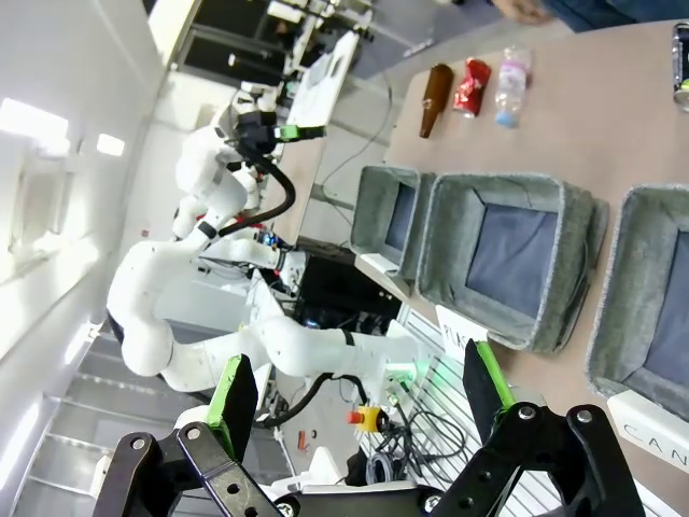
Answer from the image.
Of the surface at column 106, row 379 and the surface at column 37, row 409, the one with the larger depth is the surface at column 106, row 379.
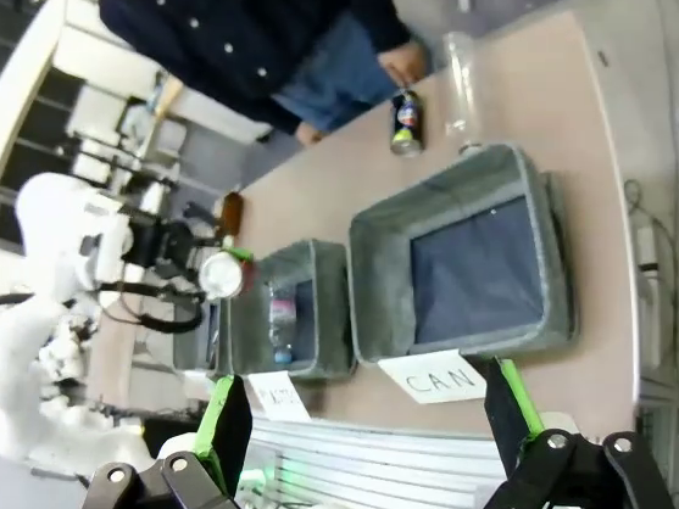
Of the surface at column 283, row 4 and the surface at column 558, row 443, the one with the larger depth is the surface at column 283, row 4.
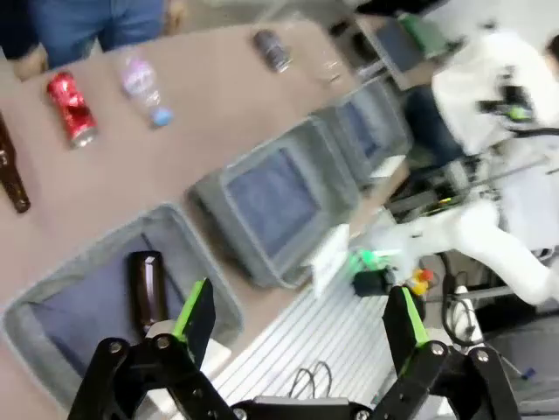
Of the surface at column 322, row 256 and the surface at column 59, row 271, the one with the larger depth is the surface at column 322, row 256.
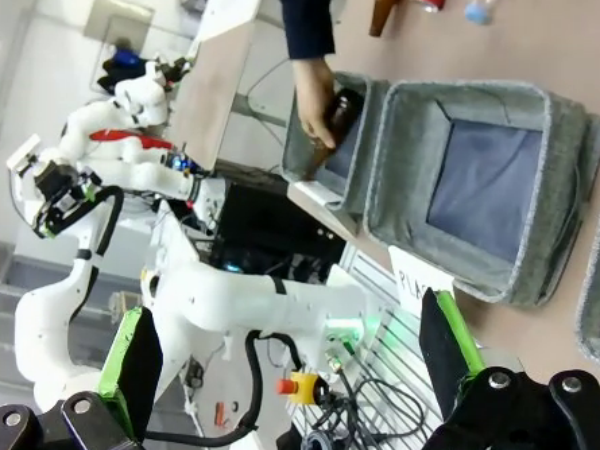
Of the surface at column 42, row 47 and the surface at column 449, row 396, the one with the larger depth is the surface at column 42, row 47.
